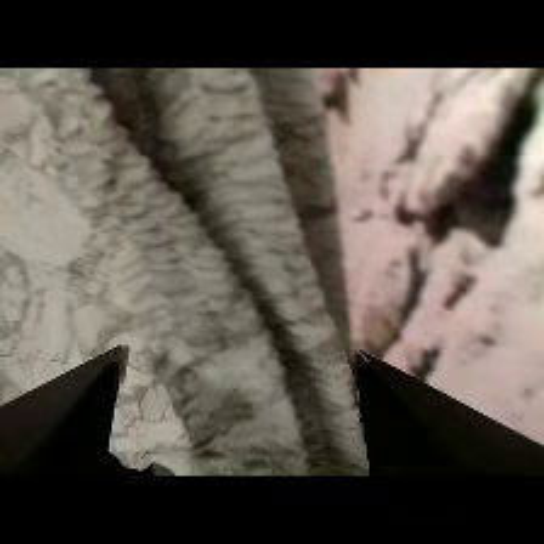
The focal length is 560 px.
Based on this photo, what's the distance between the spot at (423, 372) and the spot at (472, 251)? Answer in m. Round it. Leave out the unit.
0.03
Tell me the distance from the viewpoint to the spot at (467, 363). Answer in m. Round it. Leave out the unit.
0.13
Is the spot at (280, 414) more in the foreground than the spot at (477, 129)?
No.
